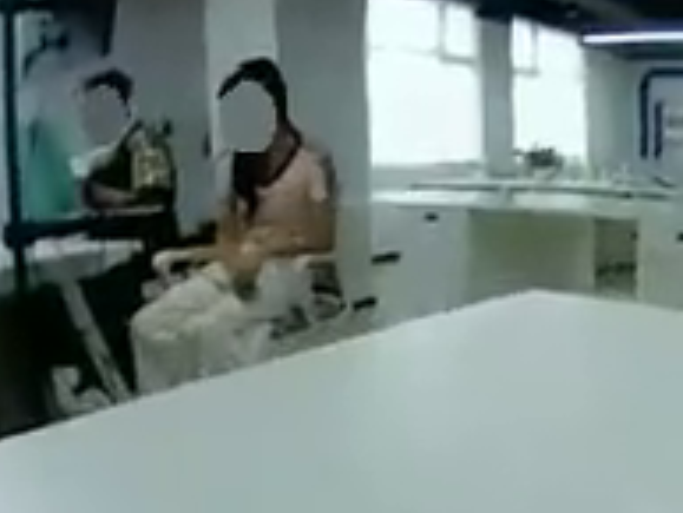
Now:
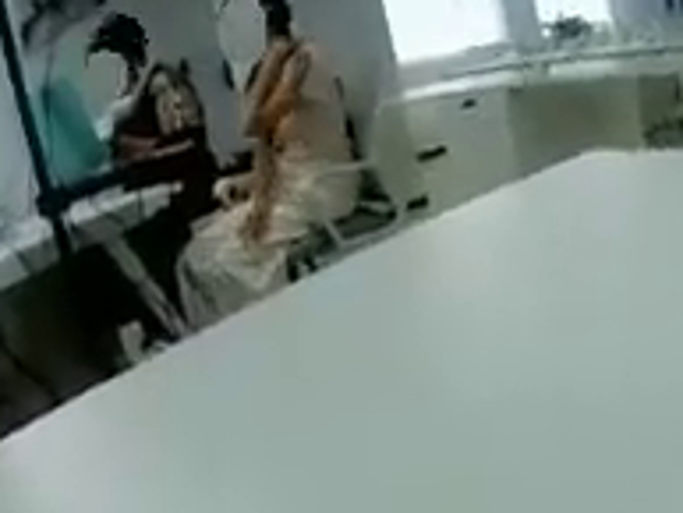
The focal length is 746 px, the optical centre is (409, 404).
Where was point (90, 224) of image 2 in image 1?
[50, 264]
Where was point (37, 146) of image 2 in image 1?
[15, 177]
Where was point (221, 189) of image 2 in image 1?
[163, 259]
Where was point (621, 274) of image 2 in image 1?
[540, 410]
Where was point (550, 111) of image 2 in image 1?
[506, 236]
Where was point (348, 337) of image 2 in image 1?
[284, 427]
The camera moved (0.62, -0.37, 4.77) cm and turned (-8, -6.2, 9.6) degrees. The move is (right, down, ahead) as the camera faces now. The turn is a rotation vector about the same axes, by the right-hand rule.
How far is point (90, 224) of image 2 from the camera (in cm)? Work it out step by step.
In image 1: (50, 264)
Lens distortion: too large to triangulate
Depth by eye: about 181.2 cm
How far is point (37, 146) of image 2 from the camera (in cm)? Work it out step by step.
In image 1: (15, 177)
Lens distortion: too large to triangulate
Depth by eye: about 150.7 cm
